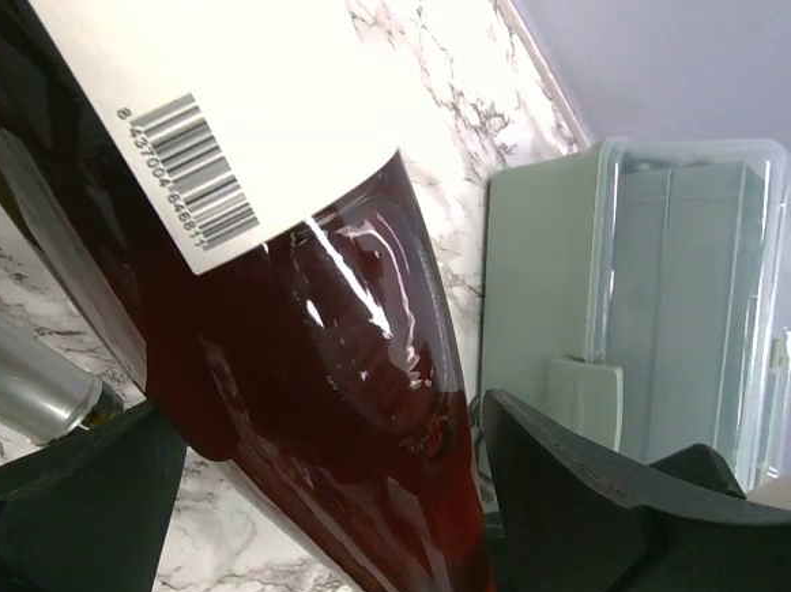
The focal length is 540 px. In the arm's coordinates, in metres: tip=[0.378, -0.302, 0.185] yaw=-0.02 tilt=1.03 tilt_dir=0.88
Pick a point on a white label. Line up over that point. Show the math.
White label: at (238, 108)
Where the gripper would land: (335, 400)
Offset right in the image ≈ -0.054 m
Offset up in the image ≈ 0.061 m
Image right, in the arm's axes = (cos(yaw), sin(yaw)) = (cos(-0.02), sin(-0.02)) = (1.000, -0.020)
Image up, in the arm's axes = (-sin(yaw), cos(yaw)) = (0.020, 1.000)
Move = offset right * image right + offset up * image up = -0.054 * (1.000, -0.020) + 0.061 * (0.020, 1.000) = (-0.053, 0.062) m
New position = tip + move = (0.378, -0.302) + (-0.053, 0.062) = (0.325, -0.240) m
Length of the move = sqrt((-0.053)^2 + 0.062^2) = 0.082 m
Already lined up (within 0.02 m)? 0.082 >= 0.02, so no
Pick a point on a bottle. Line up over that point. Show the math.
Bottle: at (196, 159)
Where the gripper would land: (335, 400)
Offset right in the image ≈ -0.060 m
Offset up in the image ≈ 0.053 m
Image right, in the arm's axes = (cos(yaw), sin(yaw)) = (cos(-0.02), sin(-0.02)) = (1.000, -0.020)
Image up, in the arm's axes = (-sin(yaw), cos(yaw)) = (0.020, 1.000)
Move = offset right * image right + offset up * image up = -0.060 * (1.000, -0.020) + 0.053 * (0.020, 1.000) = (-0.059, 0.054) m
New position = tip + move = (0.378, -0.302) + (-0.059, 0.054) = (0.319, -0.248) m
Length of the move = sqrt((-0.059)^2 + 0.054^2) = 0.080 m
Already lined up (within 0.02 m)? 0.080 >= 0.02, so no
